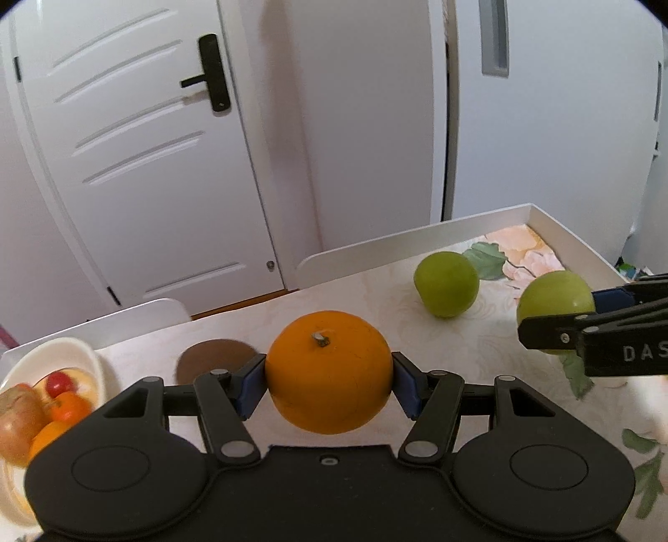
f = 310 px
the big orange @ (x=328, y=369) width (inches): 2.1
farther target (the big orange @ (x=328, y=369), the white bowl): white bowl
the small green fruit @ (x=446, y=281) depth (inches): 8.4
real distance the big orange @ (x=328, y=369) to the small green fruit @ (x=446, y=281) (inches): 5.2
